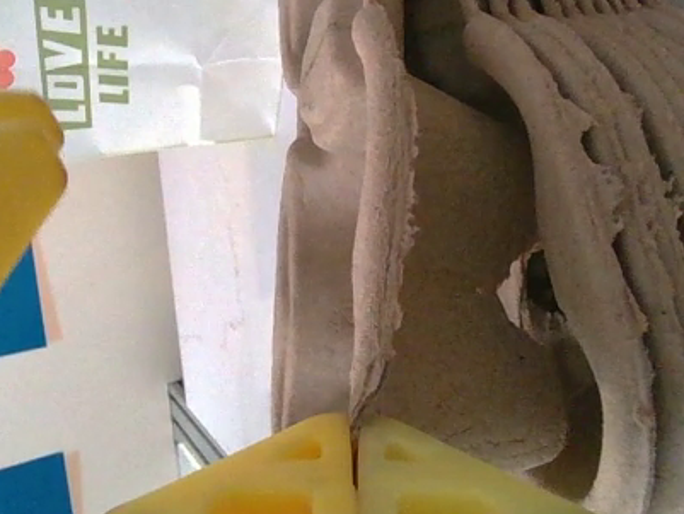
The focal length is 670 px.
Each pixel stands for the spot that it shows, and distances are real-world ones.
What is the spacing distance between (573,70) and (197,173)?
50.9cm

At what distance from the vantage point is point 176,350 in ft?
2.635

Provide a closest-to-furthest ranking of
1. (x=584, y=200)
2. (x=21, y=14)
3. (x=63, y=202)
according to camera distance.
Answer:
(x=584, y=200) → (x=21, y=14) → (x=63, y=202)

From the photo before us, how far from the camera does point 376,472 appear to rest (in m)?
0.076

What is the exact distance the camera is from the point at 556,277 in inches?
4.25

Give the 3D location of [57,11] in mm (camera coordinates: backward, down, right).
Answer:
(-321, -121, -140)

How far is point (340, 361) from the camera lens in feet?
0.551

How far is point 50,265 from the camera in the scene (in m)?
0.711

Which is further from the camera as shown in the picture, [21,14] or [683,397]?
[21,14]

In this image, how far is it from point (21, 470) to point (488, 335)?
75.1cm

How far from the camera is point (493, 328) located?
0.114 metres

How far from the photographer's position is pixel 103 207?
72.9cm

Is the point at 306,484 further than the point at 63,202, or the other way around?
the point at 63,202

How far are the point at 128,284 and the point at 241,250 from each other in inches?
11.24

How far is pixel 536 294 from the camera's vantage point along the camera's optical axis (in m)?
0.114

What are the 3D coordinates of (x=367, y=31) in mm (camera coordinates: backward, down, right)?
(-99, -34, 4)

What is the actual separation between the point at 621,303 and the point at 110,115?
0.326 meters

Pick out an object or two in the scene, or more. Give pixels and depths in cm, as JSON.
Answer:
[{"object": "trays", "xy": [623, 144], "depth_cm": 11.0}]
